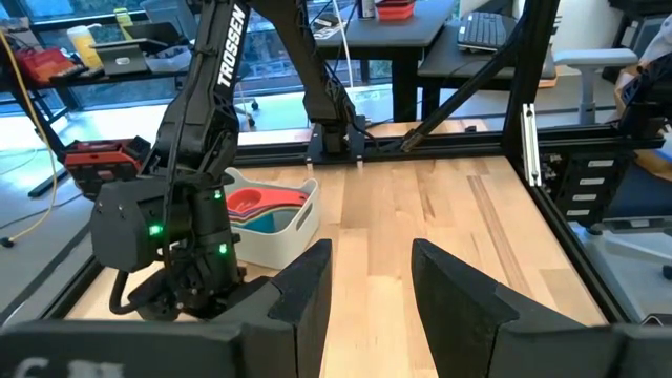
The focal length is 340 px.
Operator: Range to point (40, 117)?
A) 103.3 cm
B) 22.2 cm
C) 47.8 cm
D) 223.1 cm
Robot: D) 223.1 cm
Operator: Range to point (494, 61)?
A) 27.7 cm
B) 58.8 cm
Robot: B) 58.8 cm
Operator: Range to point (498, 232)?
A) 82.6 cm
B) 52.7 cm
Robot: B) 52.7 cm
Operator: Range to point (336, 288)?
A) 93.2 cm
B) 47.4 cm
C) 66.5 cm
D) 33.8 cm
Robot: B) 47.4 cm
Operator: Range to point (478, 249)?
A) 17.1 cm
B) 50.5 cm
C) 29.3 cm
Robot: B) 50.5 cm
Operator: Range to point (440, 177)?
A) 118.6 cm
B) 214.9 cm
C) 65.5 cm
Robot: C) 65.5 cm
